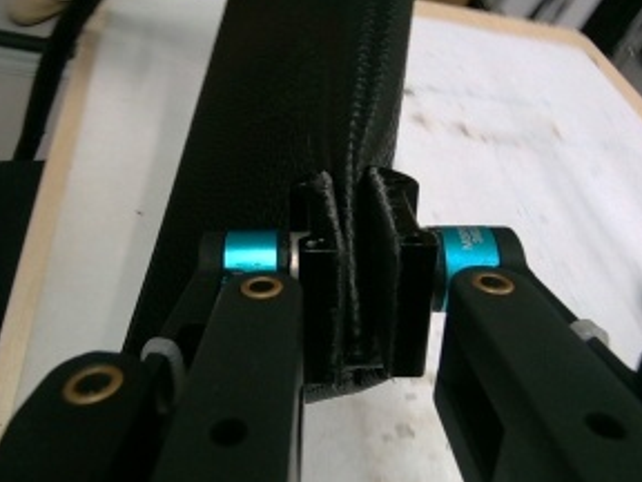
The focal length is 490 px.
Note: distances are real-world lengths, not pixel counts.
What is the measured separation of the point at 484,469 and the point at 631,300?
0.30 metres

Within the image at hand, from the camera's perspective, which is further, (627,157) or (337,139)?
(627,157)

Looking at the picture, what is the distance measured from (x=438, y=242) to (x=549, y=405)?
0.139 ft

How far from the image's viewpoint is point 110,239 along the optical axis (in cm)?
24.3

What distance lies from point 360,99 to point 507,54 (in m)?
0.42

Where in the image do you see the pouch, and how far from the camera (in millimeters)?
(306, 94), 163 millimeters

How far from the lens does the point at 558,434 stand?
50 millimetres

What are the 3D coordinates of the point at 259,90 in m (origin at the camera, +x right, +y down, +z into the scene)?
(-0.022, -0.053, 0.169)

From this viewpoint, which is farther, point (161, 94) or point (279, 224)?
point (161, 94)

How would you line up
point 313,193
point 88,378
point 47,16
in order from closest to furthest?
point 88,378, point 313,193, point 47,16

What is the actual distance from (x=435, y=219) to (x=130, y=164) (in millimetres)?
191

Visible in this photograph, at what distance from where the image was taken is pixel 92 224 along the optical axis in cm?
24.7

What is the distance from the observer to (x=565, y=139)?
42.5 cm

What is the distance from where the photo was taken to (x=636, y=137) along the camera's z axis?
1.513 ft

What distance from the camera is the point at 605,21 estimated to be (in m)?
1.24

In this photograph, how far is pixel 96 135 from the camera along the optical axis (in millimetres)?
286

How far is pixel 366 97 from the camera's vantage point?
159 millimetres

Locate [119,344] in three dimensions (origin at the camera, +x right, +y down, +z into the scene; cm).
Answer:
(-8.9, 4.6, 21.1)
